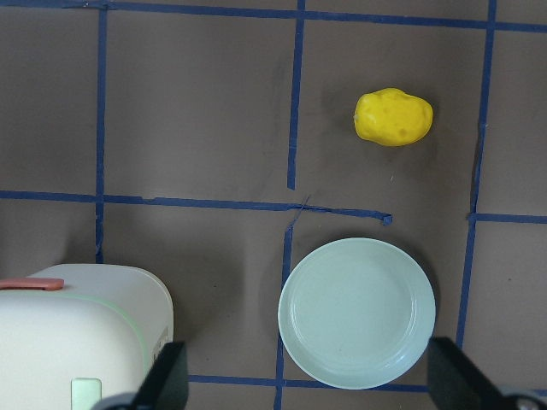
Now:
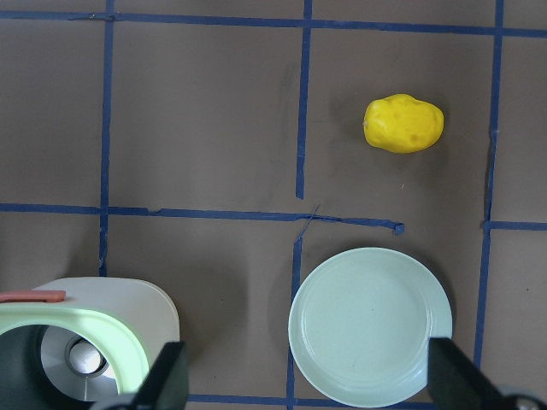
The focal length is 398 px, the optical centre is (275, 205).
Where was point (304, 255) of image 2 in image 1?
[295, 244]
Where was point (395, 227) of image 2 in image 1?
[383, 218]
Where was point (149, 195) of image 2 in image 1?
[144, 184]
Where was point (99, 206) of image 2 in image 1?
[95, 194]
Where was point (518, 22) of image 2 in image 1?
[510, 16]
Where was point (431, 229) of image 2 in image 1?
[418, 220]
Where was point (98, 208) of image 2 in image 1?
[94, 196]
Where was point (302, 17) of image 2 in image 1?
[295, 8]
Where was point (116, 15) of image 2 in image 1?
[110, 4]
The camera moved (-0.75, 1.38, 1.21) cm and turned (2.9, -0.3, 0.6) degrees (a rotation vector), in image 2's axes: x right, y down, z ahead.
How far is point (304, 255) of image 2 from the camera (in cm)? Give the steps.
Same point in image 1: (295, 244)
Lens distortion: small
Without the rotation = (295, 244) rotated by (-2.9, 0.3, -0.6) degrees = (298, 264)
Parallax in y = 264 − 255 = 9 px, too small to triangulate
Depth by eye ≈ 49.8 cm
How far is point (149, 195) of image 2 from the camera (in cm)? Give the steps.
Same point in image 1: (144, 184)
Lens distortion: small
Without the rotation = (144, 184) rotated by (-2.9, 0.3, -0.6) degrees = (146, 206)
Parallax in y = 206 − 195 = 11 px
Pixels from centre = 206 − 205 = 1 px
Depth = (focal length × move down − pixels from centre × move ahead) ÷ parallax = (398 × 1.38 − 1 × 1.21) ÷ 11 = (549.24 − 1.21) ÷ 11 = 548.03 ÷ 11 = 49.8 cm
